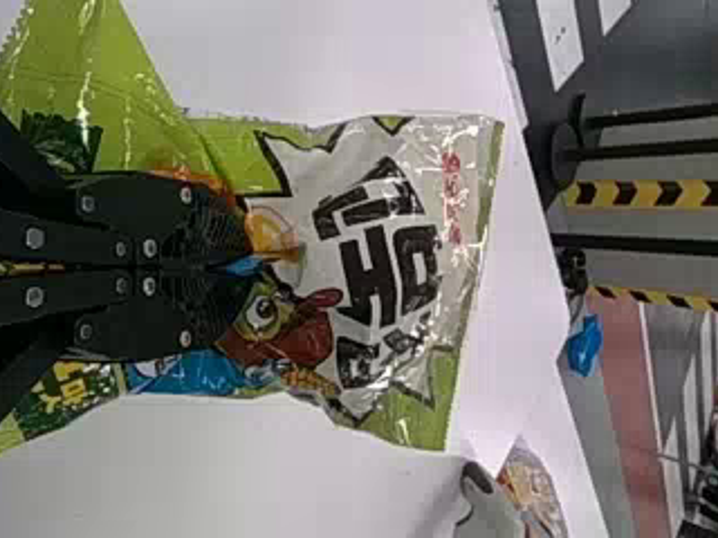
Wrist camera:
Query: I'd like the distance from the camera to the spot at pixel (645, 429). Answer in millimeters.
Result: 4283 millimeters
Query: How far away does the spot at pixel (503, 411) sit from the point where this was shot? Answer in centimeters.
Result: 61.8 centimeters
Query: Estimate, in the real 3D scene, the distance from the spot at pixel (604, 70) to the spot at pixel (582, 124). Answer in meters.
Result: 0.518 meters
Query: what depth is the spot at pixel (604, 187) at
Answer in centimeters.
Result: 228.9 centimeters
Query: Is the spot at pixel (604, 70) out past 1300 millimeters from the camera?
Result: yes
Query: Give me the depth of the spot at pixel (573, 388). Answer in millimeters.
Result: 2876 millimeters
